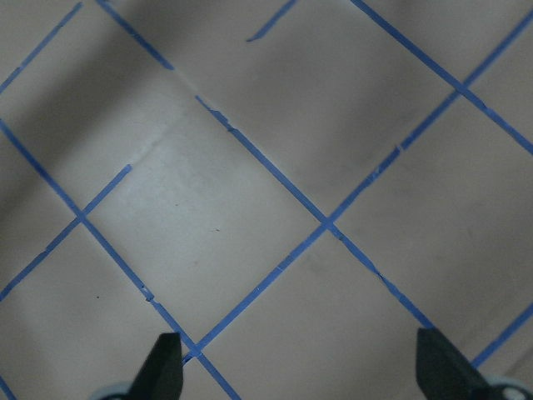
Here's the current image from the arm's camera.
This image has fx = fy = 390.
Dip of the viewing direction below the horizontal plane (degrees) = 80
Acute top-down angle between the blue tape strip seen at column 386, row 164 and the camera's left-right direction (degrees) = 45
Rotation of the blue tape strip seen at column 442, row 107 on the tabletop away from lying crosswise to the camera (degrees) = 45
